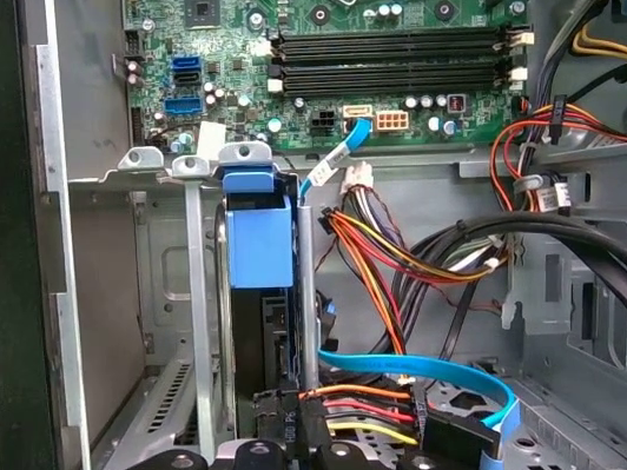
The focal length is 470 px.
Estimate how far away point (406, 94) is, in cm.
29.3
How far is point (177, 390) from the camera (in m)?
0.27
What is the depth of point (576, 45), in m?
0.27
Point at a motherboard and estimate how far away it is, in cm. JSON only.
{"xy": [278, 45], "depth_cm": 28.3}
